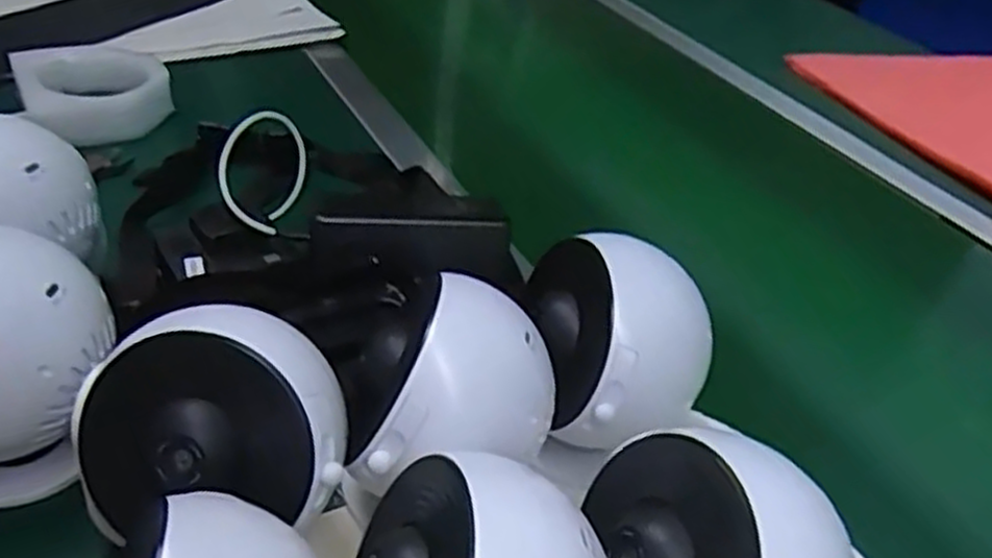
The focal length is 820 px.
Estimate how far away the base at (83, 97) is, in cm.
70.3
